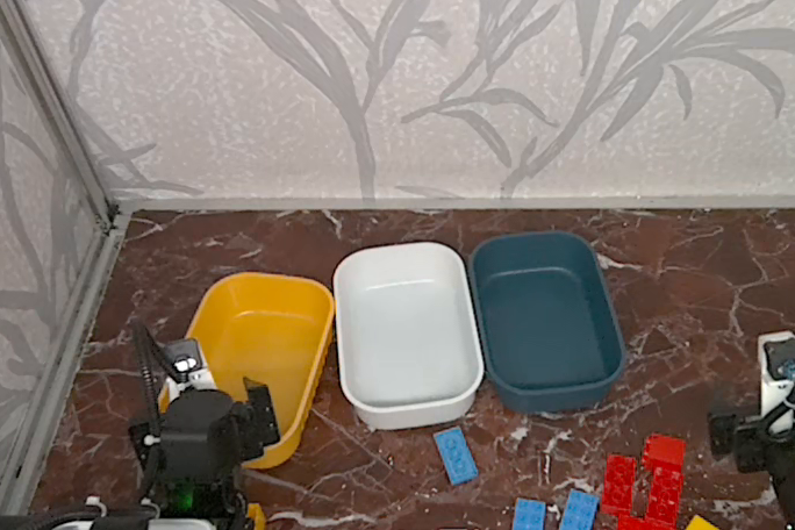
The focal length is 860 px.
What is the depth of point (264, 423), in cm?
88.9
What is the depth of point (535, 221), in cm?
121.4
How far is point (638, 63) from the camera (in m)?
1.105
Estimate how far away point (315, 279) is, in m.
1.058
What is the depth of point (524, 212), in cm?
123.7
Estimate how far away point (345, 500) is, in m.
0.945
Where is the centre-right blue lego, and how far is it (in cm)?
(574, 528), 91.0 cm
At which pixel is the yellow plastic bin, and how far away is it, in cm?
(263, 329), 110.5 cm
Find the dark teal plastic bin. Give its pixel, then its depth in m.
(548, 310), 1.094 m
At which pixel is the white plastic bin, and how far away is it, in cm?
(410, 351), 106.9 cm
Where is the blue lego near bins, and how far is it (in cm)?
(455, 449), 98.2 cm
